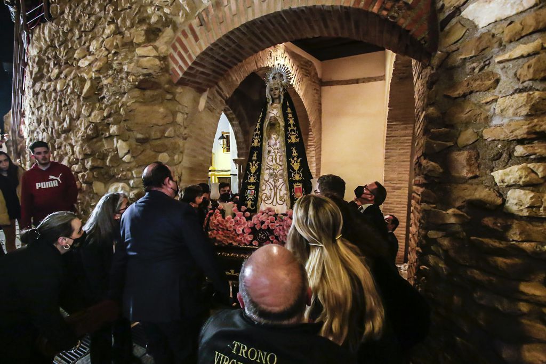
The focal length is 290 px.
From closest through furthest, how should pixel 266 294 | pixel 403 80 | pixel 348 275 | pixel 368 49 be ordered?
pixel 266 294 → pixel 348 275 → pixel 403 80 → pixel 368 49

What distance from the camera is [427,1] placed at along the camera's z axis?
7.48ft

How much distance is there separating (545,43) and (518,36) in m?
0.16

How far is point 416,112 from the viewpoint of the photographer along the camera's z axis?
2973 mm

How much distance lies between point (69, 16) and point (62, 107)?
1269 millimetres

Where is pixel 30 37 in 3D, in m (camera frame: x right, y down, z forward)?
(-4.01, -2.39, 4.86)

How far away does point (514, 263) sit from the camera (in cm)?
183

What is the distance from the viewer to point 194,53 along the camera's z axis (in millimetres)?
3430

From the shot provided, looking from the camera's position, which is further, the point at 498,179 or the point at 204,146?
the point at 204,146

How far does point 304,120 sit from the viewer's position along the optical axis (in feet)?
25.1

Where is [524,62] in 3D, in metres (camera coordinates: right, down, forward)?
(1.58, -0.76, 1.85)

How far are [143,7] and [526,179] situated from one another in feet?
13.5

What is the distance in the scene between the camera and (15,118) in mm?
5641

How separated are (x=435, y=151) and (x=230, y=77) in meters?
3.04

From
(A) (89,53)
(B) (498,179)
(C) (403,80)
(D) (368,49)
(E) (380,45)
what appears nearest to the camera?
(B) (498,179)

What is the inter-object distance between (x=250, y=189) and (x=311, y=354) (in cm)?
236

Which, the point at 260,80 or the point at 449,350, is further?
the point at 260,80

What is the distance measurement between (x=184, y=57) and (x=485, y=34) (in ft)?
9.72

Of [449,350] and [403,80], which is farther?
[403,80]

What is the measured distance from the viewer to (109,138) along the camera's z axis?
3.78 m

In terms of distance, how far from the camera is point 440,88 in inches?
89.2

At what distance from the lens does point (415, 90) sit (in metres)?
3.07

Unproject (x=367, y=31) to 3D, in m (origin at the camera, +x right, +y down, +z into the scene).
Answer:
(0.90, -1.44, 2.81)
